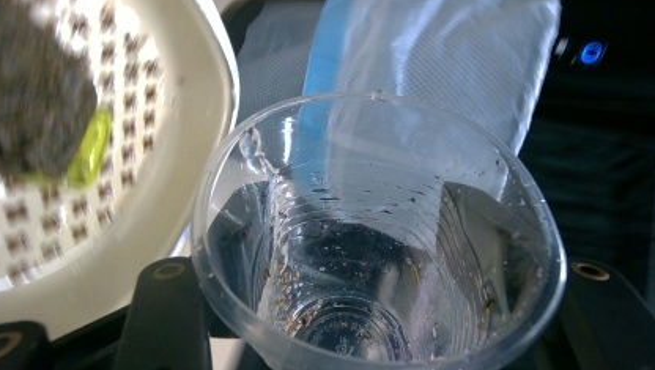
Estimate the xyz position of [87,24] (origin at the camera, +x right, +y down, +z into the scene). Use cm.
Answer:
(-9.1, -6.1, 12.8)

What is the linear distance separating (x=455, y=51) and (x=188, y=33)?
0.172m

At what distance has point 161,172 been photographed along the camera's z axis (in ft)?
0.622

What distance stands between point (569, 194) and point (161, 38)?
4.685ft

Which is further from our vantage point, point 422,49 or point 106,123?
point 422,49

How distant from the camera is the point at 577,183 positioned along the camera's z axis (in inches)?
47.35

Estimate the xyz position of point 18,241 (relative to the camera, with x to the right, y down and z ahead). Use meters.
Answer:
(-0.131, 0.024, 0.142)

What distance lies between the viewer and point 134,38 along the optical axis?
143 mm

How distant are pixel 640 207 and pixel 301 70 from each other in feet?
4.564

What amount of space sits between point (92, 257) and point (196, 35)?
11.9cm

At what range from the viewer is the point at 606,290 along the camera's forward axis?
6.4 centimetres

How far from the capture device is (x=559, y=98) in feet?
2.932

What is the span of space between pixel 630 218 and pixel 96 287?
1.528 meters

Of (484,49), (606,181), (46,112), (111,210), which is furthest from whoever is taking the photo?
(606,181)

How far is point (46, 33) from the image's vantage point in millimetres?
119

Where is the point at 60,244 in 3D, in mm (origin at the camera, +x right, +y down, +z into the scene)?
(-124, 28, 157)

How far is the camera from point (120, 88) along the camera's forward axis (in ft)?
0.493

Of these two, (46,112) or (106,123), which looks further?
(106,123)

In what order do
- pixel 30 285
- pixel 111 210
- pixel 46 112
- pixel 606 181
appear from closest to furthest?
pixel 46 112 < pixel 30 285 < pixel 111 210 < pixel 606 181

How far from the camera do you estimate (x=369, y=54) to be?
0.248 metres

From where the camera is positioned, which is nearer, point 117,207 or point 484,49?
point 117,207

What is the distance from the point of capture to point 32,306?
147mm

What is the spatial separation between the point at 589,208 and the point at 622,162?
0.181 m
